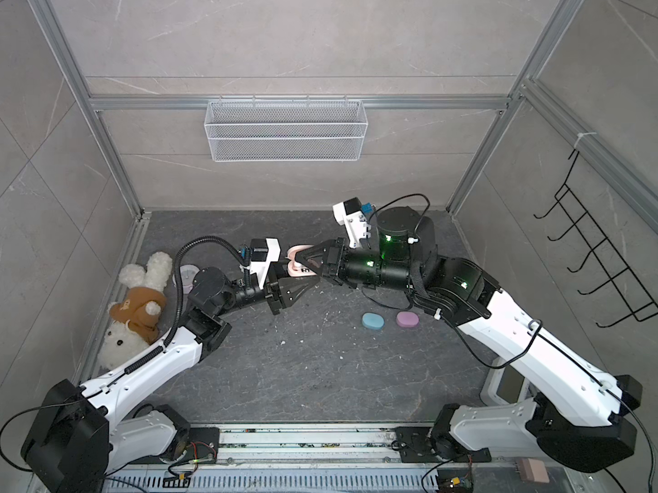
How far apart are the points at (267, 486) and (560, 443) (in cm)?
54.8
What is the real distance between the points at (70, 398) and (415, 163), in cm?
109.4
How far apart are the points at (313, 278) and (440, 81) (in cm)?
69.8
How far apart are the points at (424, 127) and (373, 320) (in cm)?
61.0
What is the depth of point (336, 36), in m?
0.81
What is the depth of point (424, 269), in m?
0.44
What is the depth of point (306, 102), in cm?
90.9
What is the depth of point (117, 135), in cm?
102.7
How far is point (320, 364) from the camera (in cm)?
87.4
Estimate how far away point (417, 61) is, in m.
0.87
